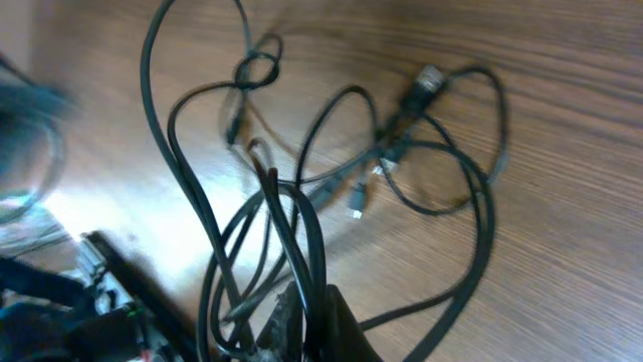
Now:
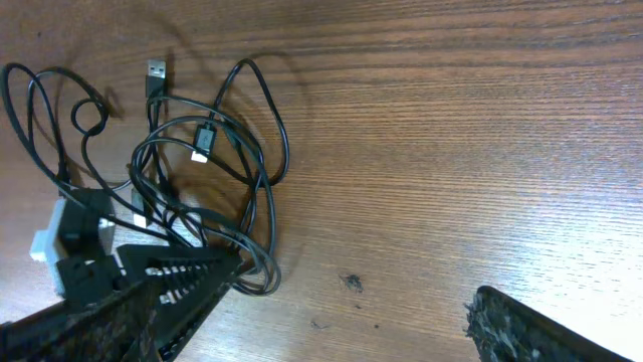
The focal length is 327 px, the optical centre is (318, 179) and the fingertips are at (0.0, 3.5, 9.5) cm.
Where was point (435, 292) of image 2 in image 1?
out of view
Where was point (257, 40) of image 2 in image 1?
[570, 62]
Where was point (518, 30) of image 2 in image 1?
out of view
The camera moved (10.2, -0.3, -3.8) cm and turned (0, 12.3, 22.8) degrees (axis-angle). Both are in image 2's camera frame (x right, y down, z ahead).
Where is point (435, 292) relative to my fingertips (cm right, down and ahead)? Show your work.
In image 1: out of view, so can't triangulate
Depth by eye: about 22.7 cm
Right of the camera = (x - centre x) * depth / focal length = (435 - 318) * 22.7 / 327 = 8.1 cm
Down from the camera = (y - centre y) * depth / focal length = (292 - 179) * 22.7 / 327 = 7.8 cm
Offset = (right, down, depth) - fingertips = (8.1, 7.8, 22.7) - (0.0, 3.5, 9.5) = (8.1, 4.3, 13.2) cm
Between the fingers? no
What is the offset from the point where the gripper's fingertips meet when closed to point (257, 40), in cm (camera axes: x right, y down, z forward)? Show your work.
In image 1: (570, 62)
Lens distortion: small
Without the rotation = (570, 62) rotated by (0, -12.3, -22.8) degrees = (419, 9)
Parallax in x = 419 - 257 = 162 px
Pixels from centre = 419 - 318 = 101 px
Depth = (focal length * move right - pixels from centre * move ahead) / parallax = (327 * 10.2 - 101 * (-3.8)) / 162 = (3335.4 - (-383.8)) / 162 = 3719.2 / 162 = 23.0 cm
Right of the camera = (x - centre x) * depth / focal length = (257 - 318) * 23.0 / 327 = -4.3 cm
Down from the camera = (y - centre y) * depth / focal length = (40 - 179) * 23.0 / 327 = -9.8 cm
Offset = (right, down, depth) - fingertips = (-4.3, -9.8, 23.0) - (0.0, 3.5, 9.5) = (-4.3, -13.3, 13.5) cm
Between the fingers? no
